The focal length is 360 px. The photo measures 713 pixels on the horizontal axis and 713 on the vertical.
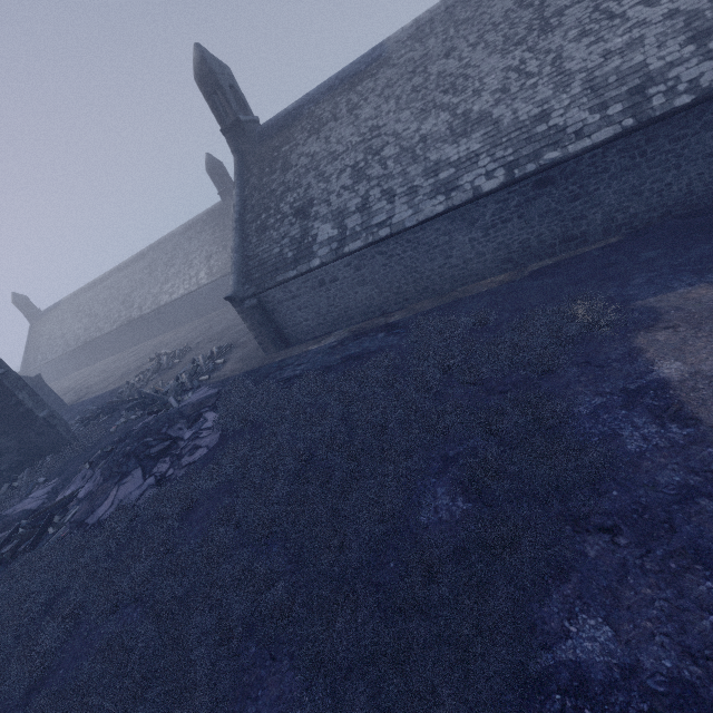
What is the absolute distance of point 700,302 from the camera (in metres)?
7.18

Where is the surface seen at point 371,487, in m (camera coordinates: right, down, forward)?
(0.28, 2.40, 6.54)

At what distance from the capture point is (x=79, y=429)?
2053 centimetres

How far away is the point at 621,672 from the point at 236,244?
17.4 metres

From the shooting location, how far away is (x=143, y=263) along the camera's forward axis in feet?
140

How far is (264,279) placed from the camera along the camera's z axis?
1534 centimetres

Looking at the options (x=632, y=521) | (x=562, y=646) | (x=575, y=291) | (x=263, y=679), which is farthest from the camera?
(x=575, y=291)

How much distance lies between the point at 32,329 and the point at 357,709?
70.5 metres

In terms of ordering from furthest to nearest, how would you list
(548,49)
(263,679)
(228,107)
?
(228,107), (548,49), (263,679)

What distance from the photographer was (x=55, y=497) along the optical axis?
1384cm

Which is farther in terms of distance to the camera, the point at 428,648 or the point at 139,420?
the point at 139,420

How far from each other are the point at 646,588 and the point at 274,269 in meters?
14.5

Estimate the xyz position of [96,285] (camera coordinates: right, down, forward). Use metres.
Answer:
(-34.73, -9.44, 47.59)

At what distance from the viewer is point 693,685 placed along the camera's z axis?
10.6 ft

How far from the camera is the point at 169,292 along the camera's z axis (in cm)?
3834

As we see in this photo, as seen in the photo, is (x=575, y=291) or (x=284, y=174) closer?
(x=575, y=291)

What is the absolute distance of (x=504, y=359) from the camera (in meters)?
7.95

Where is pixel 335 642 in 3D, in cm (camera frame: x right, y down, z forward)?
(-26, 366, 457)

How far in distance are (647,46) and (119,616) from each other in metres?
18.8

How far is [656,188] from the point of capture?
33.9ft

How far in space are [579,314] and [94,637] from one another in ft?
39.4

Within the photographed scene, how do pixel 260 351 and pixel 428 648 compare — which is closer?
pixel 428 648

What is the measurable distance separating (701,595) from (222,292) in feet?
123
